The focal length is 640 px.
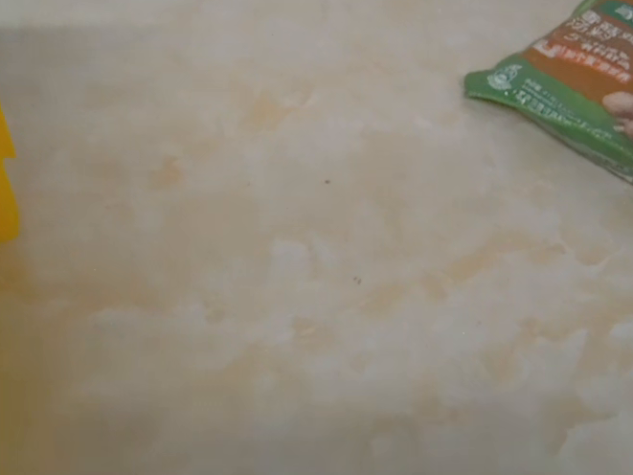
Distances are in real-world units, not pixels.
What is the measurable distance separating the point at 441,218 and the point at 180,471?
120 millimetres

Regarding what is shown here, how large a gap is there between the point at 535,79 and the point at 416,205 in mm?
85

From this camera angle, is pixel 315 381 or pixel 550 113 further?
pixel 550 113

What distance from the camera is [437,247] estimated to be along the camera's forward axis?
8.98 inches

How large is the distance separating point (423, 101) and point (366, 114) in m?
0.03

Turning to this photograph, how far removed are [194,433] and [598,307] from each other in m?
0.14

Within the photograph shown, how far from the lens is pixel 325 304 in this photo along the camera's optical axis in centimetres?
20.9

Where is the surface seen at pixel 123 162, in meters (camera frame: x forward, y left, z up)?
(0.233, 0.069, 0.026)

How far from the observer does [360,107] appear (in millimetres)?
265

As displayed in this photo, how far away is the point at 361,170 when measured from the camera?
9.65 inches

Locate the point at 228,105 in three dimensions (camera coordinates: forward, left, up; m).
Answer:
(0.257, 0.035, 0.049)

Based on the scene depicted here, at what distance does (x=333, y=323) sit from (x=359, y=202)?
0.160 ft

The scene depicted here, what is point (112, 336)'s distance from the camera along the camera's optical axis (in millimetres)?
192

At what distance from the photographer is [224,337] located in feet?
0.65

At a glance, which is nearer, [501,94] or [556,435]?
[556,435]

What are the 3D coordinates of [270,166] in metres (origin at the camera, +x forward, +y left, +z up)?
(0.240, 0.017, 0.025)

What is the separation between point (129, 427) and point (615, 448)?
0.14 m

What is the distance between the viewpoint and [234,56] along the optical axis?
0.28m

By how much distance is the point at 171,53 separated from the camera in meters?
0.27

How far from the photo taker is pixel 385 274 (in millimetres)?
218
